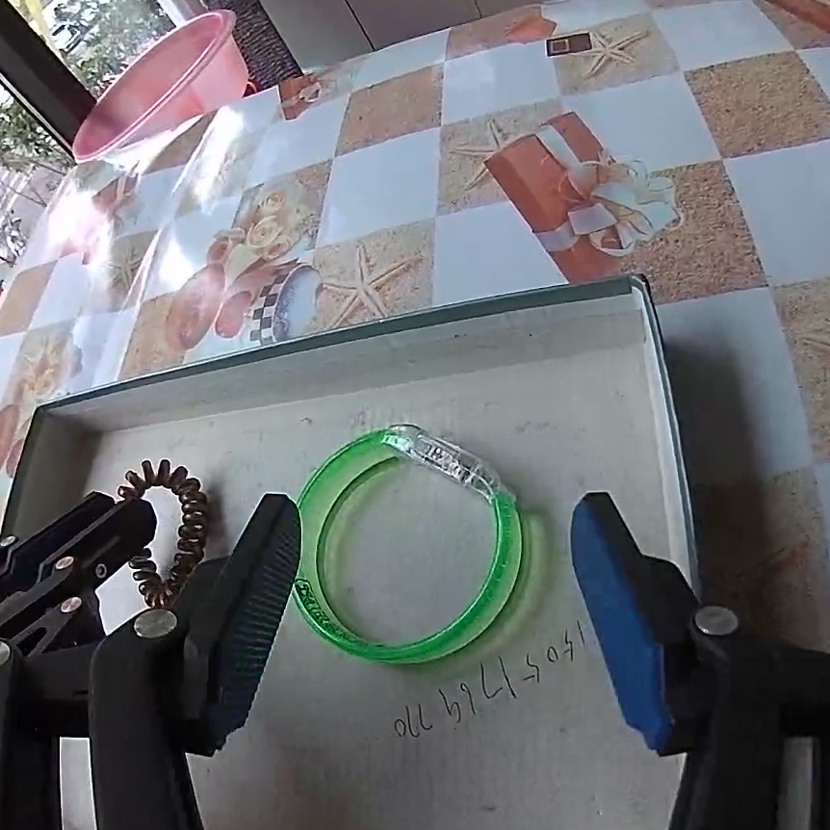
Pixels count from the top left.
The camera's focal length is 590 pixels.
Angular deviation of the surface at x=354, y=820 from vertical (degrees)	89
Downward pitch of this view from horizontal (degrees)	55
